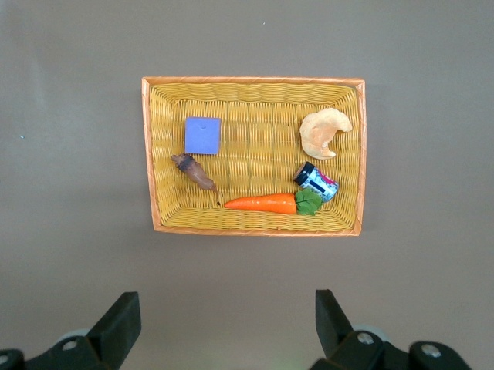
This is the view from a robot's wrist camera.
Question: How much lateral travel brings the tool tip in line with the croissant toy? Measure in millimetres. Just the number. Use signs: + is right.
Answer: +151

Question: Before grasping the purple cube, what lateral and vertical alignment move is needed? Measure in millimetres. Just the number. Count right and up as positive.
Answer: [-68, +107]

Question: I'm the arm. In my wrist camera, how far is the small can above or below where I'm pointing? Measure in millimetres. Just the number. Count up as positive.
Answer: +21

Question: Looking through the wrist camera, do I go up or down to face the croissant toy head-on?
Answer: up

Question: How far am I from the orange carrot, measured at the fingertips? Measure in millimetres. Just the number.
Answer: 426

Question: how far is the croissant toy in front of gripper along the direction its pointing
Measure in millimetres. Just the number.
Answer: 389

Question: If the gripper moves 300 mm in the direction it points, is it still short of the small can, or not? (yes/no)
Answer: Yes

